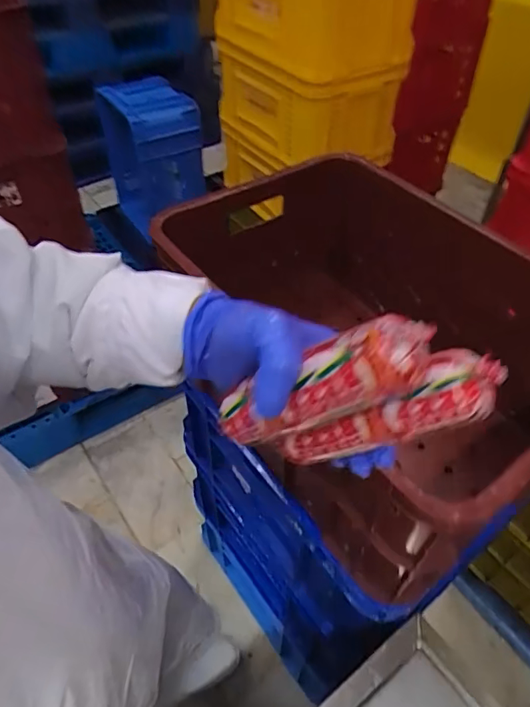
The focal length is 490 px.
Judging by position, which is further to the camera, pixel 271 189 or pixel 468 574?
pixel 468 574

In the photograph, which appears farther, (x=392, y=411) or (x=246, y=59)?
(x=246, y=59)

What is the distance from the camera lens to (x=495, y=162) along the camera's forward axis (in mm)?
2365

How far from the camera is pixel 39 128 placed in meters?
0.96

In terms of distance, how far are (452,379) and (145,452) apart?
1.32m

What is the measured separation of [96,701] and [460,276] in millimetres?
709

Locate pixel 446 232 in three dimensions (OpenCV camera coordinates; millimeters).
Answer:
(262, -175, 713)

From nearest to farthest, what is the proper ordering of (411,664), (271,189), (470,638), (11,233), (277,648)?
1. (11,233)
2. (411,664)
3. (271,189)
4. (277,648)
5. (470,638)

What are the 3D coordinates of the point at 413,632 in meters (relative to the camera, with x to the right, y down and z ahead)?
(0.162, 0.304, 0.537)

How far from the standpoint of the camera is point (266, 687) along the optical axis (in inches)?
43.49

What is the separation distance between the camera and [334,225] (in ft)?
2.45

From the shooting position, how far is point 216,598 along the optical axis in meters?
1.18

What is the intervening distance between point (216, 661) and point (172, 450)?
1.864 feet

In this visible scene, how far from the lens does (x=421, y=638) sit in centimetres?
54.4

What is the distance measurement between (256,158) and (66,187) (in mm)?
640

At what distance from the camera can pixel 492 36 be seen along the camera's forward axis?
4.870 ft

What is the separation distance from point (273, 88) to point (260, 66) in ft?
0.19

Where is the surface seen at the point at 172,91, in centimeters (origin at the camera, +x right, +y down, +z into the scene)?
(-32.0, -90.9, 171.4)

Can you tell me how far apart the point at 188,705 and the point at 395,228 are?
1104mm

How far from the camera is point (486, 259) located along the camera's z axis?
2.389 feet

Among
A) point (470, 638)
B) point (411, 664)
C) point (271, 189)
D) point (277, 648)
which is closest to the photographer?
point (411, 664)

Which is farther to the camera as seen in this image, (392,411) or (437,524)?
(437,524)

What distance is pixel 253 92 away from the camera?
130.6 centimetres
